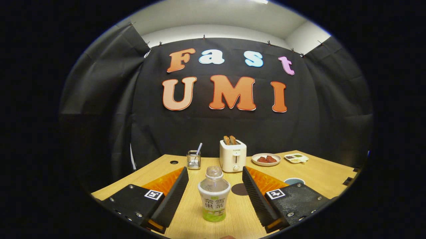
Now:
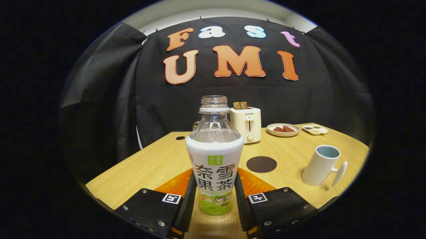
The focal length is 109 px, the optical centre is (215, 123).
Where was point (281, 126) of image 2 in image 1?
[265, 156]
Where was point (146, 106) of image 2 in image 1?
[141, 125]
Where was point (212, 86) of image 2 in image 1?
[206, 117]
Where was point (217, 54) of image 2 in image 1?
[214, 85]
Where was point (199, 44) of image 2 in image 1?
[198, 71]
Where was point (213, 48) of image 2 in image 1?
[211, 77]
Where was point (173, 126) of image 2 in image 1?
[166, 149]
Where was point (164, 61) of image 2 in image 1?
[163, 83]
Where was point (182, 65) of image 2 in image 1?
[180, 92]
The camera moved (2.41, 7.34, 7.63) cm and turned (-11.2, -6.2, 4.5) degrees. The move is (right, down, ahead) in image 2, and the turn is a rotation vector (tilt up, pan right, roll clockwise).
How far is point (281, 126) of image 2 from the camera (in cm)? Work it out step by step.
Same point in image 1: (265, 156)
Lens distortion: too large to triangulate
Depth ~ 53.6 cm
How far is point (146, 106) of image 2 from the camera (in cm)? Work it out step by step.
Same point in image 1: (141, 125)
Lens distortion: too large to triangulate
Depth ~ 73.9 cm
